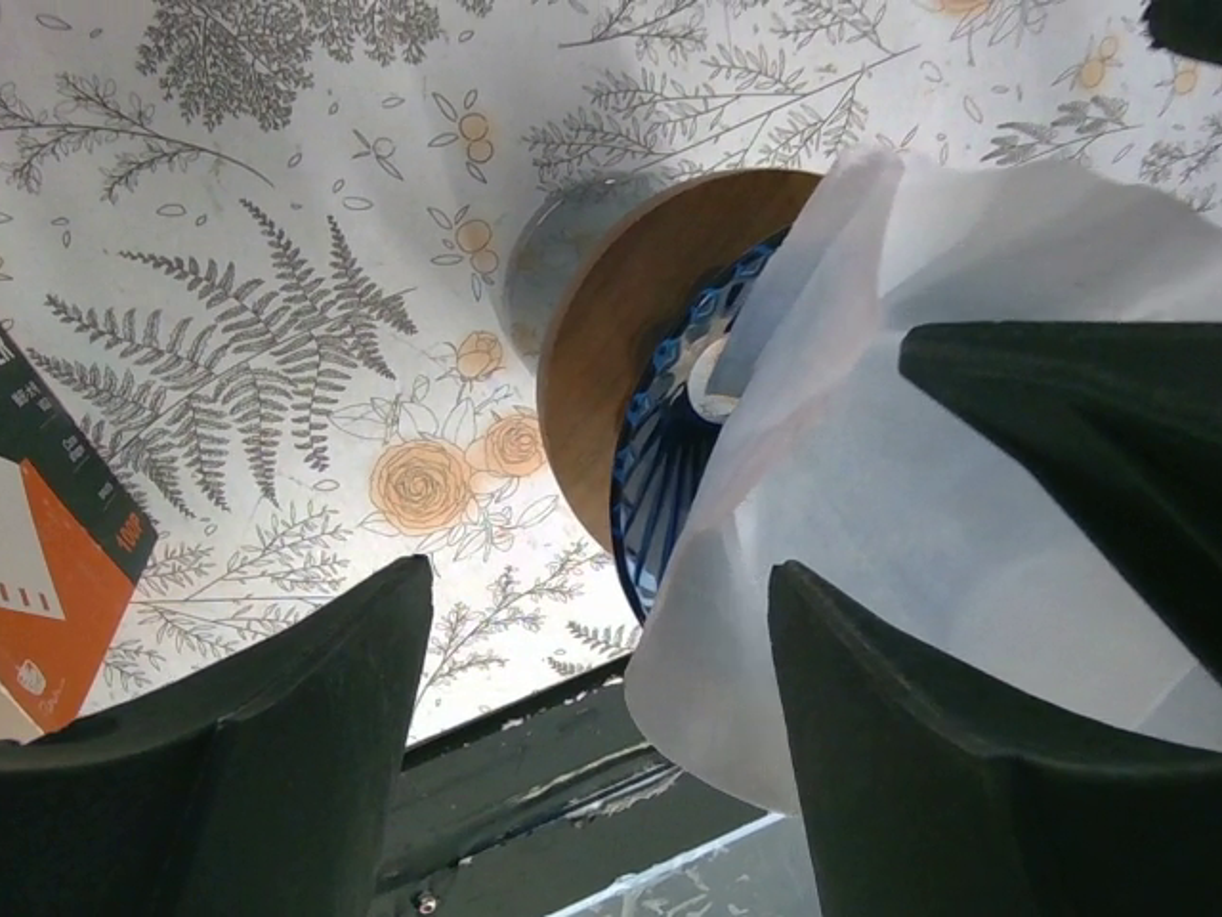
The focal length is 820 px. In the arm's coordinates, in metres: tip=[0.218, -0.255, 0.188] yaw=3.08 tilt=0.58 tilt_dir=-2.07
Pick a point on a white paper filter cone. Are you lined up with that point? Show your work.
White paper filter cone: at (860, 486)
Going straight down, the gripper lands at: (552, 485)
Error right in the image ≈ 0.046 m
Error up in the image ≈ 0.015 m
Image right, in the arm's axes = (cos(yaw), sin(yaw)) = (cos(3.08), sin(3.08)) = (-0.998, 0.062)
Image up, in the arm's axes = (-sin(yaw), cos(yaw)) = (-0.062, -0.998)
Move = error right * image right + error up * image up = 0.046 * (-0.998, 0.062) + 0.015 * (-0.062, -0.998) = (-0.047, -0.012) m
Goal = tip + move = (0.218, -0.255) + (-0.047, -0.012) = (0.171, -0.267) m
Distance to move = sqrt((-0.047)^2 + (-0.012)^2) = 0.049 m
Lined up (within 0.02 m)? 0.049 >= 0.02, so no
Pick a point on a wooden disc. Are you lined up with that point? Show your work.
Wooden disc: at (695, 228)
Going straight down, the gripper lands at: (552, 485)
Error right in the image ≈ 0.030 m
Error up in the image ≈ 0.057 m
Image right, in the arm's axes = (cos(yaw), sin(yaw)) = (cos(3.08), sin(3.08)) = (-0.998, 0.062)
Image up, in the arm's axes = (-sin(yaw), cos(yaw)) = (-0.062, -0.998)
Move = error right * image right + error up * image up = 0.030 * (-0.998, 0.062) + 0.057 * (-0.062, -0.998) = (-0.033, -0.055) m
Goal = tip + move = (0.218, -0.255) + (-0.033, -0.055) = (0.185, -0.310) m
Distance to move = sqrt((-0.033)^2 + (-0.055)^2) = 0.064 m
Lined up (within 0.02 m)? 0.064 >= 0.02, so no
